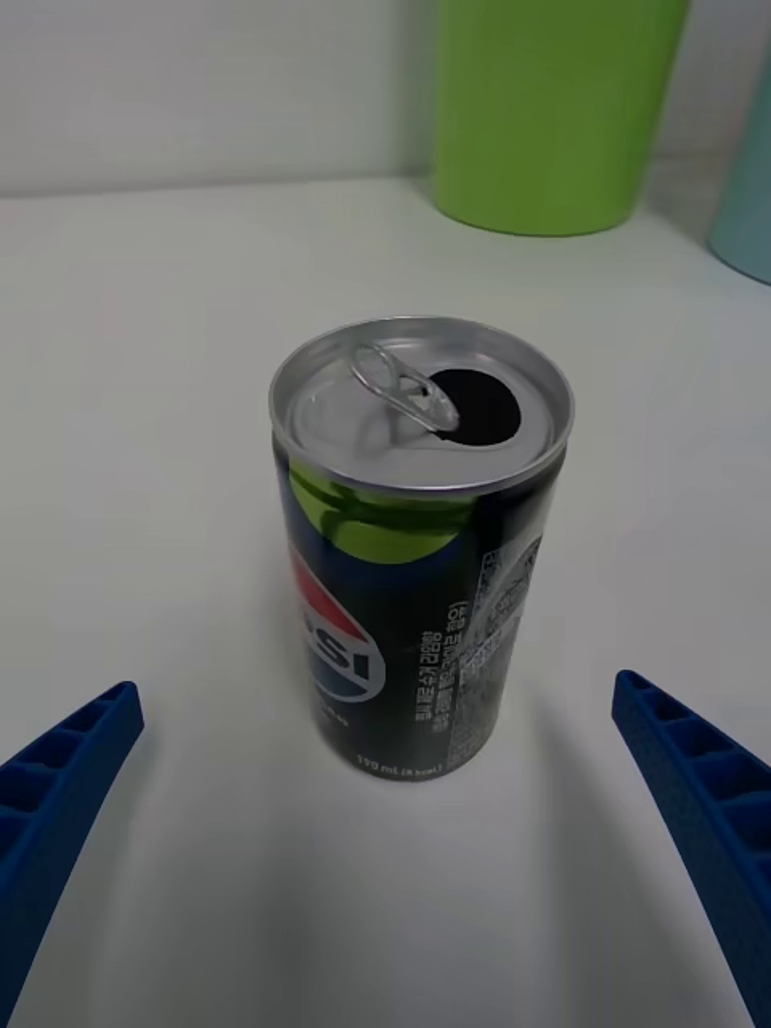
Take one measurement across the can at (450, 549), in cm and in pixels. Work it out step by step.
Physical span ≈ 4.7 cm
Opposite edges: (291, 549), (538, 549)
Apparent span = 538 - 291 = 247 px
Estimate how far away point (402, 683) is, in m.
0.128
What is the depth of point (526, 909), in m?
0.141
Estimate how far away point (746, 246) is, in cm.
37.7
